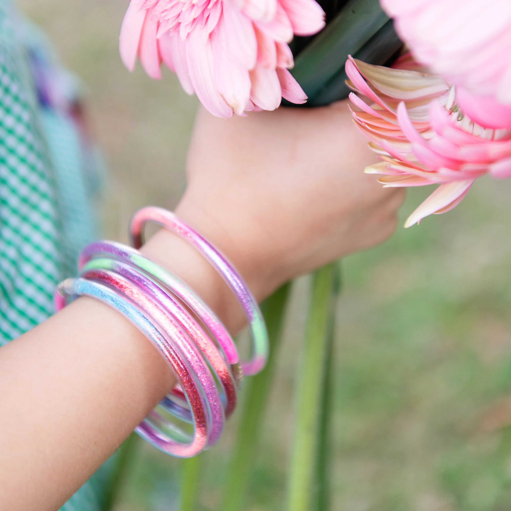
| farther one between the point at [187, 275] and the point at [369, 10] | the point at [187, 275] |
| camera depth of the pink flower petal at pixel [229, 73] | 24.2 centimeters |
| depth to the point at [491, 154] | 22.1 centimeters |
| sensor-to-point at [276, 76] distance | 24.3 centimeters |
